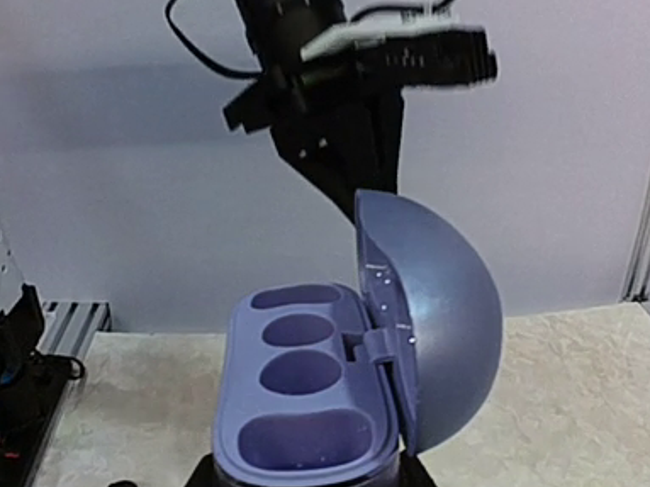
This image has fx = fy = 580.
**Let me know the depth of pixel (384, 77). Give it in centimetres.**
26.7

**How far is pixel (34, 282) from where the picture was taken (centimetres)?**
69.4

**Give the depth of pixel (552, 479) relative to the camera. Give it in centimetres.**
47.1

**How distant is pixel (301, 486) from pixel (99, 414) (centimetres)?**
53.9

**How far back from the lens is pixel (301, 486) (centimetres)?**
7.0

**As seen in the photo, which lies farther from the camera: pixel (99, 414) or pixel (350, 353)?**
pixel (99, 414)

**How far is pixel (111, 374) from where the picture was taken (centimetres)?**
59.5

